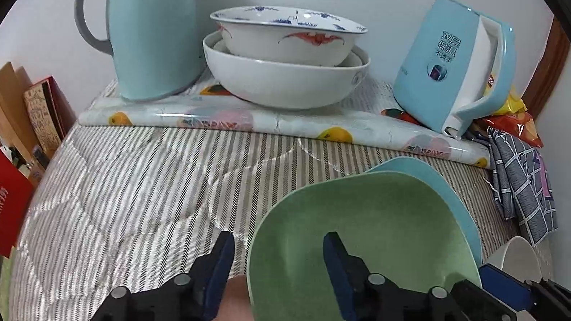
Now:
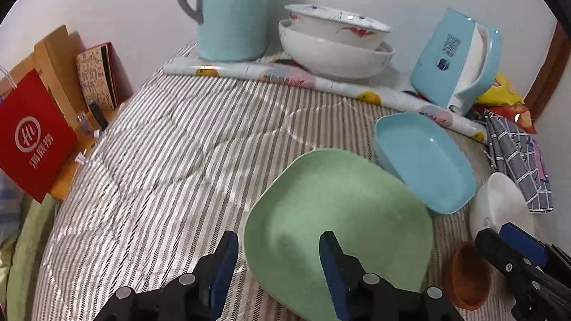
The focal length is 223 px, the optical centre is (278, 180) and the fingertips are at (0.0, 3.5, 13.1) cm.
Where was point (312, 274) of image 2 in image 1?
out of view
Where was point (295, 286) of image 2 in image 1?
out of view
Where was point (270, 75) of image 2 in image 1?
[191, 118]
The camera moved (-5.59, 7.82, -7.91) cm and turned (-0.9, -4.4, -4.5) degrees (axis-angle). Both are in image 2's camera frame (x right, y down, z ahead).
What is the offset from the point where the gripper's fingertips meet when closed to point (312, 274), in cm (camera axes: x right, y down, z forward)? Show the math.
In image 1: out of view, so can't triangulate
Estimated depth ≈ 15.6 cm
Right of the camera ≈ 2.6 cm
Down from the camera ≈ 7.1 cm
From the fingertips = (right, down, depth) − fingertips = (2.6, 7.1, 15.6) − (0.0, 3.5, 13.1) = (2.6, 3.6, 2.5) cm
Would closing now pinch that exact spot? no
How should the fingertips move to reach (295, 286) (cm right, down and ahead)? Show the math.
In image 1: out of view, so can't triangulate
Estimated depth ≈ 14.5 cm
Right of the camera ≈ 1.2 cm
Down from the camera ≈ 7.5 cm
From the fingertips = (right, down, depth) − fingertips = (1.2, 7.5, 14.5) − (0.0, 3.5, 13.1) = (1.2, 4.0, 1.4) cm
Would closing now pinch that exact spot? no
